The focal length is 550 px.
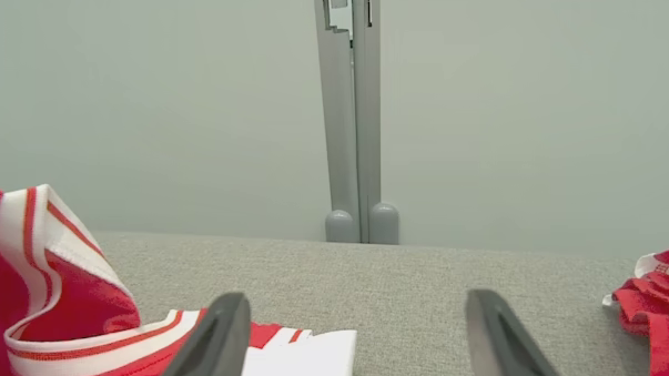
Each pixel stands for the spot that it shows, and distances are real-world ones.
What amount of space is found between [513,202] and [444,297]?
0.392 meters

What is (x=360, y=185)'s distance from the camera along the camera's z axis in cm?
71.1

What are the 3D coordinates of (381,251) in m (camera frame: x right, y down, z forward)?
(0.035, 0.048, 0.407)

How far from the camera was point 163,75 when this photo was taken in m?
0.681

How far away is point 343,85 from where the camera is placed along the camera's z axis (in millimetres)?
657

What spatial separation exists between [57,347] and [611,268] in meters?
0.333

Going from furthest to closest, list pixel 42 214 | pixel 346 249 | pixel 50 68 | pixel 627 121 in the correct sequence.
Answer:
pixel 50 68, pixel 627 121, pixel 346 249, pixel 42 214

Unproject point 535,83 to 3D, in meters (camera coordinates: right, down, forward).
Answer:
(0.223, -0.114, 0.628)

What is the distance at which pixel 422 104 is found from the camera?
0.659 metres

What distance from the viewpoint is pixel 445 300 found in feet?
1.086

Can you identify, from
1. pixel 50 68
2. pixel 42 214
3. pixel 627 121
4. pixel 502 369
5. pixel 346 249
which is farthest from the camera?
pixel 50 68

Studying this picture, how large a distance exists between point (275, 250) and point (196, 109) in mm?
340

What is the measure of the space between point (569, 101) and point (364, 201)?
0.268m

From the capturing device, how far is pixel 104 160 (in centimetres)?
74.4

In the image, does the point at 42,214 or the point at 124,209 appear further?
the point at 124,209

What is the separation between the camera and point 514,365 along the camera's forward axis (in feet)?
0.263

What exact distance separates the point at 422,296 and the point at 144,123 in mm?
502

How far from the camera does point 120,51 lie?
677 millimetres

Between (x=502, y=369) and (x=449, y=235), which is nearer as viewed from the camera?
(x=502, y=369)

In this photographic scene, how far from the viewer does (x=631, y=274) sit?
0.353 m

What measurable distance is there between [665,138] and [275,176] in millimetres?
462

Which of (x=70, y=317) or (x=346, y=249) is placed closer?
(x=70, y=317)

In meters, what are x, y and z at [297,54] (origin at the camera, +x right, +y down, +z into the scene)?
(-0.042, -0.148, 0.646)
